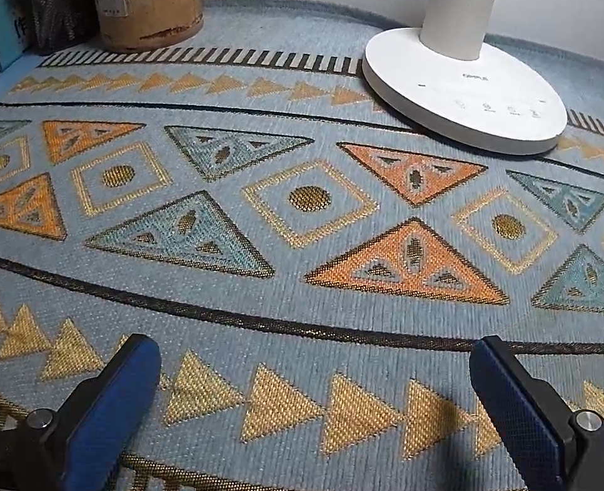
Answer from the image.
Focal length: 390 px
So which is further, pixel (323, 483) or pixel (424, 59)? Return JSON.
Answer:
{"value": "pixel (424, 59)"}
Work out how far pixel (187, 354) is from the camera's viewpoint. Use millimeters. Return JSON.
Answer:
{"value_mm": 129}
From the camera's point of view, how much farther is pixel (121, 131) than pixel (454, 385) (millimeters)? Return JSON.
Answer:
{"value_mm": 78}
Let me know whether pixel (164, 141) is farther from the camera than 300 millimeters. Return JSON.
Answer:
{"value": false}
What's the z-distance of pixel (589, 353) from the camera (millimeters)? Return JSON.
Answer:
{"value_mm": 130}
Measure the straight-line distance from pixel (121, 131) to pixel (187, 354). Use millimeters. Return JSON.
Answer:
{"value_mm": 146}
